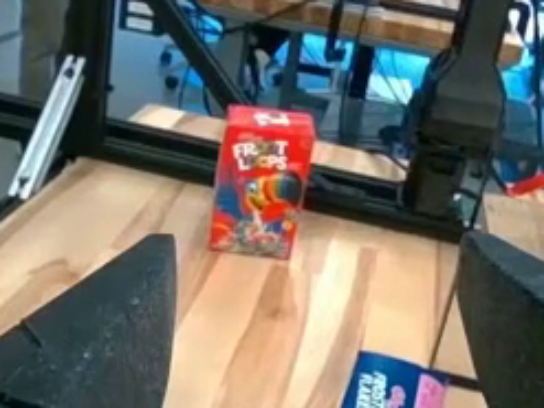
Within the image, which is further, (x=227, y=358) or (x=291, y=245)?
(x=291, y=245)

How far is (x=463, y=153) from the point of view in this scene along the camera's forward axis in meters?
0.688

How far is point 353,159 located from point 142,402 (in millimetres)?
781

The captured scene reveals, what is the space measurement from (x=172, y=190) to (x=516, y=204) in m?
0.391

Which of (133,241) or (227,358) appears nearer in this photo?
(227,358)

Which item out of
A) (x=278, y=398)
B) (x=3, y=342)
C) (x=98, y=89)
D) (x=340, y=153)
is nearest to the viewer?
(x=3, y=342)

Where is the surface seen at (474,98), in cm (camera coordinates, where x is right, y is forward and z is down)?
(18.2, 64.9, -9.6)

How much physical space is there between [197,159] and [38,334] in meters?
0.721

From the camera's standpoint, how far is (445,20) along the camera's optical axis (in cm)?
174.9

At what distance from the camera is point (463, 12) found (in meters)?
0.622

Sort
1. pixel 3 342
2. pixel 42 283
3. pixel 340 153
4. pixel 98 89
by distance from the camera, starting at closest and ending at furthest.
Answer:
1. pixel 3 342
2. pixel 42 283
3. pixel 98 89
4. pixel 340 153

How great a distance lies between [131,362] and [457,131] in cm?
61.7

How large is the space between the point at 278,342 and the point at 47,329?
1.547 ft

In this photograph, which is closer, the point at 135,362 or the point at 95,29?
the point at 135,362

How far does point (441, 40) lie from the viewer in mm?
1698

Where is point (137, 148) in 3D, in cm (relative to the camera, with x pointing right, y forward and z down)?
(-15.0, 80.4, -6.2)

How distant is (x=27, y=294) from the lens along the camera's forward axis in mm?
557

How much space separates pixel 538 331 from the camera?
84mm

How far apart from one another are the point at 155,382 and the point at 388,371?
24.8 centimetres

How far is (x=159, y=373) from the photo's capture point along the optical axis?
97mm

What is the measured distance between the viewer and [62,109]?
747 millimetres

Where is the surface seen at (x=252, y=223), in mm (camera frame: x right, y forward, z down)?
(-18, 648, 17)

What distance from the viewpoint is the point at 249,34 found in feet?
6.182
